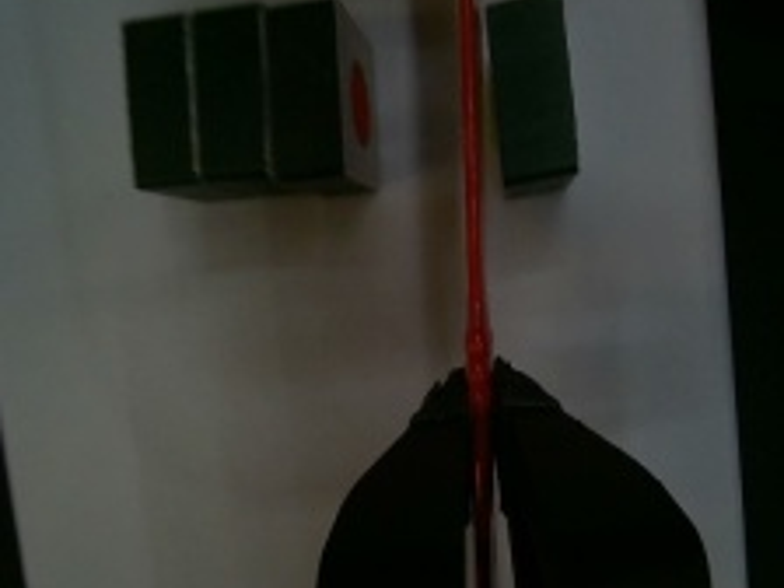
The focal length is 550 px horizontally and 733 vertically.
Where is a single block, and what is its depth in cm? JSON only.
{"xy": [530, 85], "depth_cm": 14.7}
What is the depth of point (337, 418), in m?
0.21
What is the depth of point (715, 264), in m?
0.19
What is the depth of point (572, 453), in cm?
9.3
